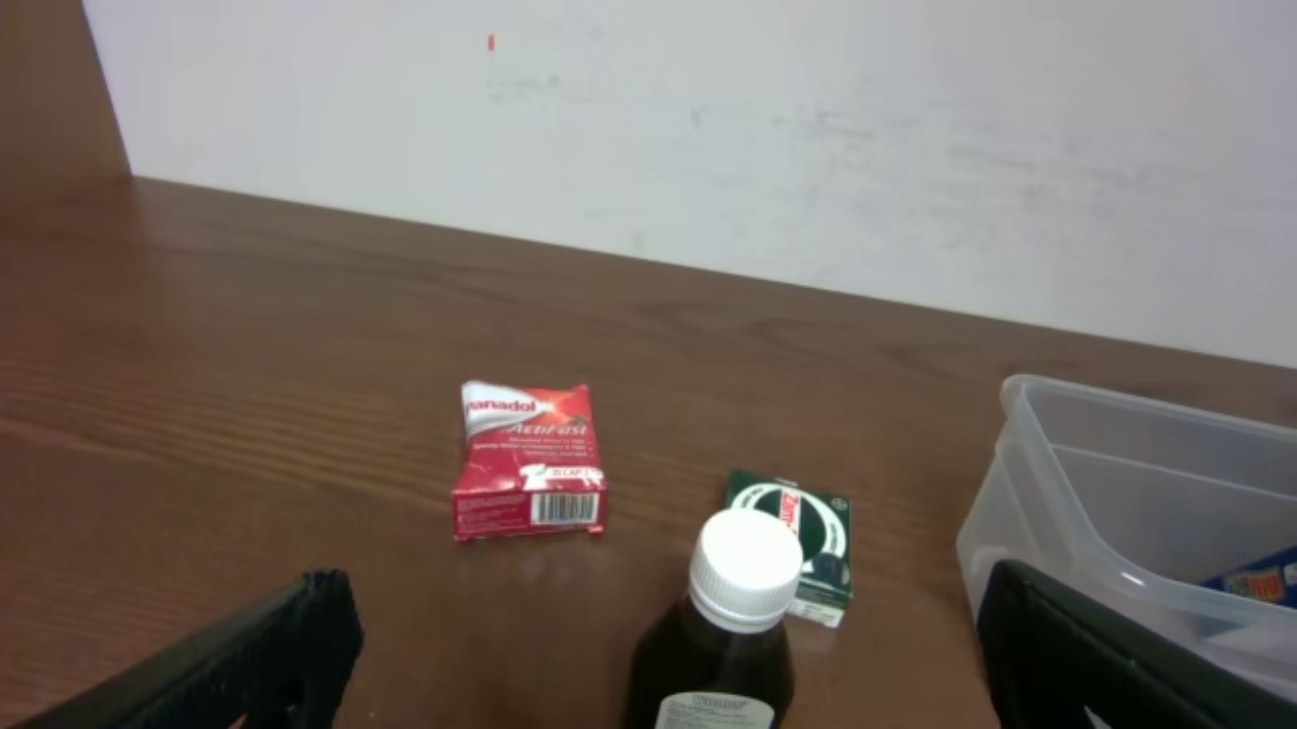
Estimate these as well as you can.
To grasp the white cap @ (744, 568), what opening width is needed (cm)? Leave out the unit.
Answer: 2.8
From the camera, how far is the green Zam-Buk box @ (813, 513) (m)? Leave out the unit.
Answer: 0.318
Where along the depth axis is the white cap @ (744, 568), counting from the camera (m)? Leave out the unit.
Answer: 0.175
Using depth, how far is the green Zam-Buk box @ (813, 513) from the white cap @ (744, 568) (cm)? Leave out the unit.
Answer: 15.3
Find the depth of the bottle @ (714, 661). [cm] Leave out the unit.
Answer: 18.6
